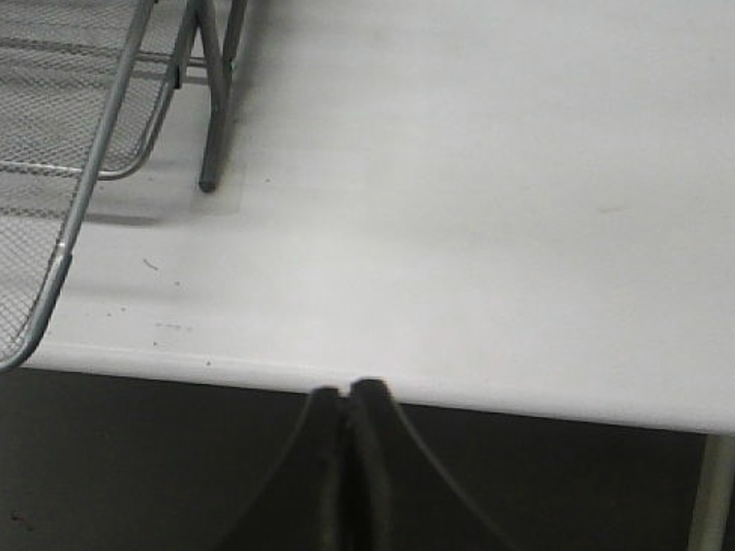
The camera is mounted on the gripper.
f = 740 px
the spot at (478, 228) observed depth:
44.2 cm
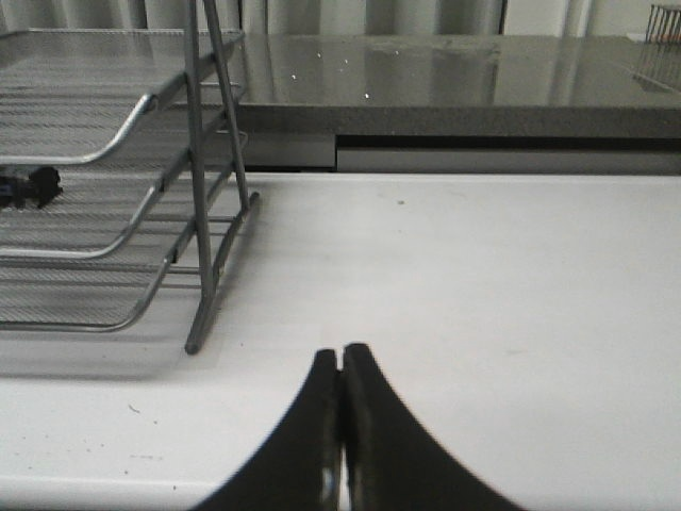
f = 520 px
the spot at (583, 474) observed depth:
30.7 cm
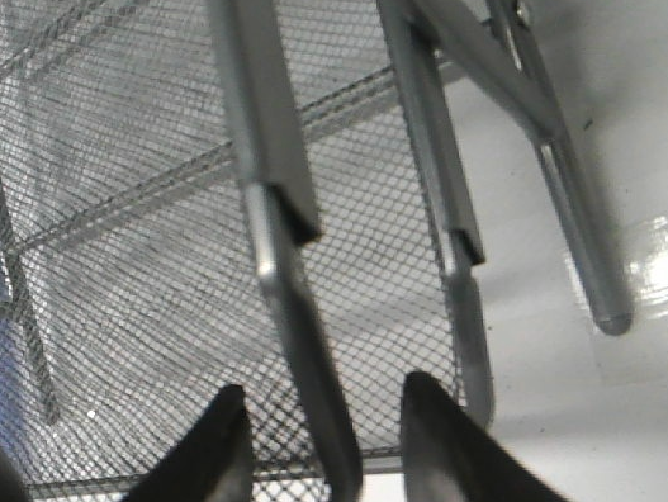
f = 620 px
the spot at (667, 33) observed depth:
17.6 cm
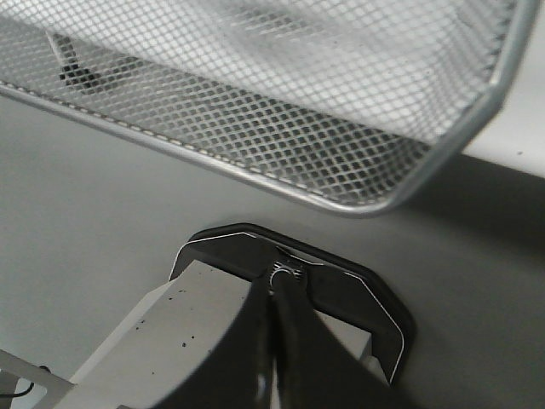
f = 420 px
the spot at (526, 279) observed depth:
83.9 cm
